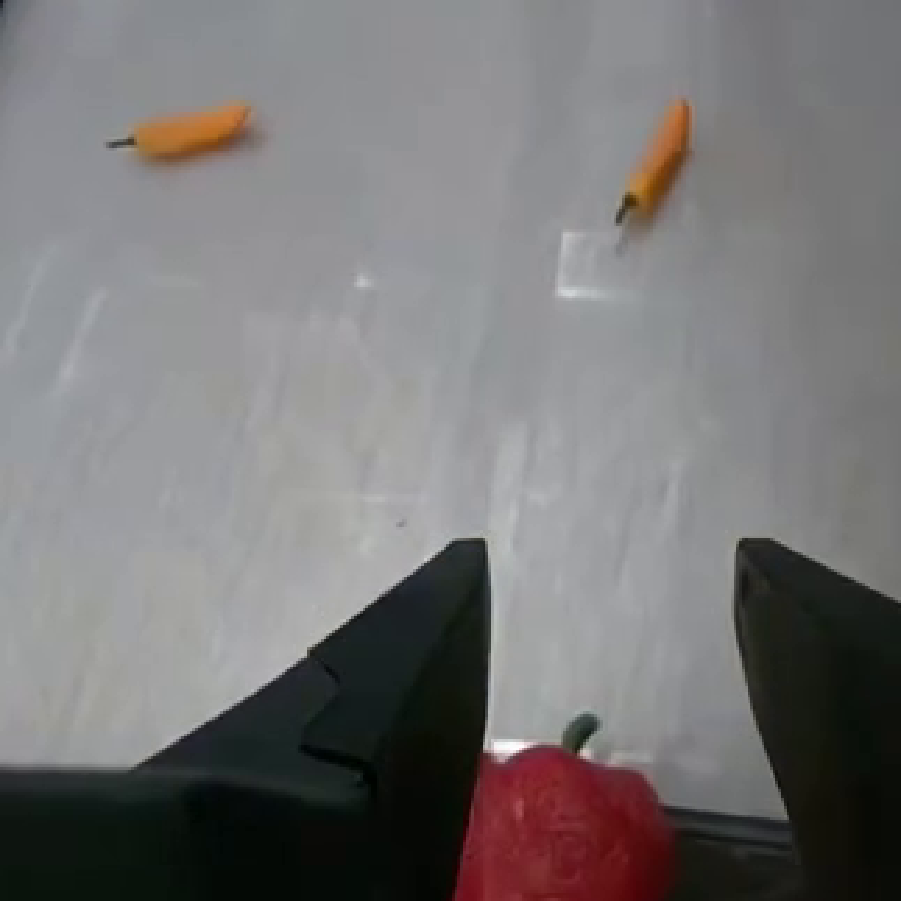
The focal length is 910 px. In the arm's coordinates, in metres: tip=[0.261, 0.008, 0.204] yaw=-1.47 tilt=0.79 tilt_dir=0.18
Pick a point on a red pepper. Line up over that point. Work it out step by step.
Red pepper: at (553, 843)
Where the gripper would land: (616, 765)
Error right in the picture: about -0.014 m
Error up in the picture: about -0.026 m
Picture right, in the arm's axes = (cos(yaw), sin(yaw)) = (cos(-1.47), sin(-1.47)) = (0.101, -0.995)
Picture up, in the arm's axes = (-sin(yaw), cos(yaw)) = (0.995, 0.101)
Move = error right * picture right + error up * picture up = -0.014 * (0.101, -0.995) + (-0.026) * (0.995, 0.101) = (-0.027, 0.011) m
New position = tip + move = (0.261, 0.008) + (-0.027, 0.011) = (0.234, 0.019) m
Distance to move = sqrt((-0.027)^2 + 0.011^2) = 0.029 m
Lined up to begin with (within 0.02 m)? 0.029 >= 0.02, so no
